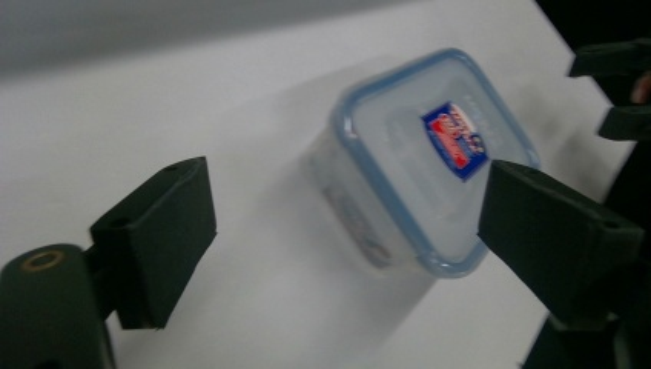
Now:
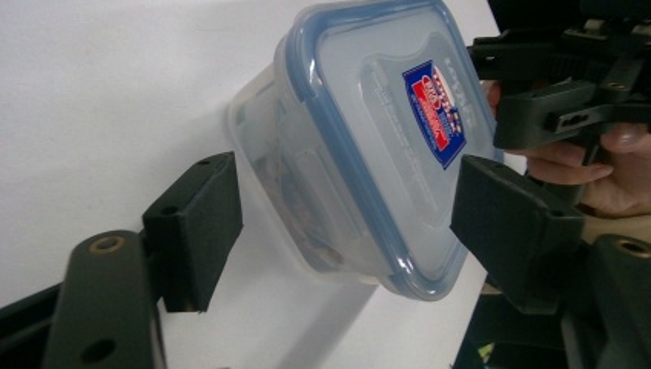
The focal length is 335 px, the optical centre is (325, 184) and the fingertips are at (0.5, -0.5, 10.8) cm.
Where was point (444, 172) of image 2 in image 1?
[464, 184]
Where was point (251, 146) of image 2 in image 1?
[320, 180]
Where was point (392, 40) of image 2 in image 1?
[412, 94]
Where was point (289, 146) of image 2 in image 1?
[341, 177]
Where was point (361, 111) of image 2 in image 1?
[386, 149]
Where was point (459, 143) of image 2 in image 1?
[481, 160]
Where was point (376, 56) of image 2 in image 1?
[398, 108]
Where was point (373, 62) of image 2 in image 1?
[396, 113]
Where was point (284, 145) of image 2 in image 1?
[338, 177]
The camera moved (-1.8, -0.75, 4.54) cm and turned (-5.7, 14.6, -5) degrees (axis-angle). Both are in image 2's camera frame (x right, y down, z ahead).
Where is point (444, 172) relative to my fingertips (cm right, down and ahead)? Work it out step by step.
Match in image 1: (464, 184)
Lens distortion: small
With the camera's turn undone = (464, 184) rotated by (5.7, -14.6, 5) degrees = (373, 159)
Shift in x = 373 - 444 = -71 px
Pixels from centre = 373 - 325 = 48 px
Depth = (focal length * move right - pixels from centre * move ahead) / shift = (335 * (-1.8) - 48 * 4.54) / (-71) = (-603 - 217.92) / (-71) = -820.92 / (-71) = 11.6 cm
Right of the camera = (x - centre x) * depth / focal length = (444 - 325) * 11.6 / 335 = 4.1 cm
Down from the camera = (y - centre y) * depth / focal length = (172 - 184) * 11.6 / 335 = -0.4 cm
From the fingertips = (right, down, depth) - fingertips = (4.1, -0.4, 11.6) - (0.5, -0.5, 10.8) = (3.6, 0.1, 0.8) cm
Is that point where the fingertips would close? maybe
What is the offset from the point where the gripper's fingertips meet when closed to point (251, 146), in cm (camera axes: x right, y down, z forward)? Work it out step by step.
Match in image 1: (320, 180)
Lens distortion: small
With the camera's turn undone = (320, 180) rotated by (5.7, -14.6, 5) degrees = (234, 141)
Shift in x = 234 - 251 = -17 px
Pixels from centre = 234 - 325 = -91 px
Depth = (focal length * move right - pixels from centre * move ahead) / shift = (335 * (-1.8) - (-91) * 4.54) / (-17) = (-603 - (-413.14)) / (-17) = -189.86 / (-17) = 11.2 cm
Right of the camera = (x - centre x) * depth / focal length = (251 - 325) * 11.2 / 335 = -2.5 cm
Down from the camera = (y - centre y) * depth / focal length = (146 - 184) * 11.2 / 335 = -1.3 cm
From the fingertips = (right, down, depth) - fingertips = (-2.5, -1.3, 11.2) - (0.5, -0.5, 10.8) = (-3.0, -0.8, 0.4) cm
Is that point where the fingertips would close? maybe
